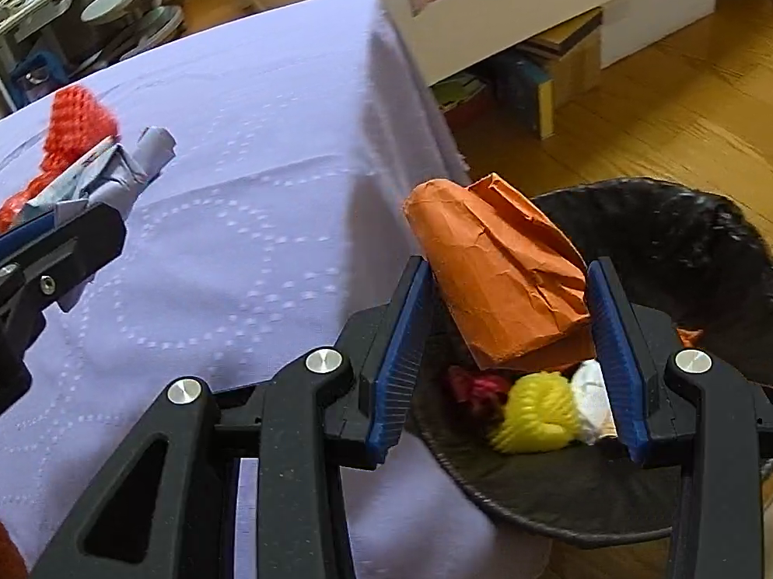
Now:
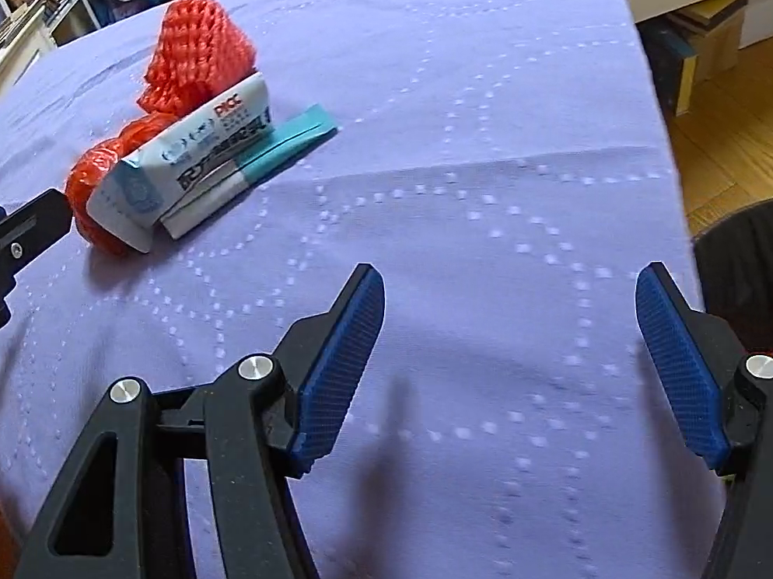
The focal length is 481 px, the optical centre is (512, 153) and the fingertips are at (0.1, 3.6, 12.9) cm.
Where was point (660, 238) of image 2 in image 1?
[323, 216]
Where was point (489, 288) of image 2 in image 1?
[220, 257]
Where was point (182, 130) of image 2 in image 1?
[63, 179]
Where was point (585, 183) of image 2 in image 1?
[287, 185]
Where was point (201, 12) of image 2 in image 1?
[75, 97]
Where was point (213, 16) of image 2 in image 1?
[83, 100]
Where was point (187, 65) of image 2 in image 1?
[68, 136]
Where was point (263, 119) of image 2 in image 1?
[114, 168]
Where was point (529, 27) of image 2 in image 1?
[290, 81]
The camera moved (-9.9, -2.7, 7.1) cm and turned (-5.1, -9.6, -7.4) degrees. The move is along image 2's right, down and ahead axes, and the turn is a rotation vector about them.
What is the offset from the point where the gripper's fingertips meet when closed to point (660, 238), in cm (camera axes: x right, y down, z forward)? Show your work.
Match in image 1: (323, 216)
Lens distortion: too large to triangulate
Depth ≈ 14.7 cm
Right of the camera ≈ 4.7 cm
Down from the camera ≈ 2.7 cm
From the fingertips = (right, down, depth) − fingertips = (4.7, 2.7, 14.7) − (0.1, 3.6, 12.9) = (4.6, -0.9, 1.8) cm
Between the fingers? no
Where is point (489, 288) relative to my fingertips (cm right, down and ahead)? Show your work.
Match in image 1: (220, 257)
Lens distortion: too large to triangulate
Depth ≈ 14.2 cm
Right of the camera = (x − centre x) × depth ÷ focal length = (489 − 512) × 14.2 ÷ 481 = -0.7 cm
Down from the camera = (y − centre y) × depth ÷ focal length = (288 − 153) × 14.2 ÷ 481 = 4.0 cm
From the fingertips = (right, down, depth) − fingertips = (-0.7, 4.0, 14.2) − (0.1, 3.6, 12.9) = (-0.8, 0.4, 1.3) cm
Between the fingers? maybe
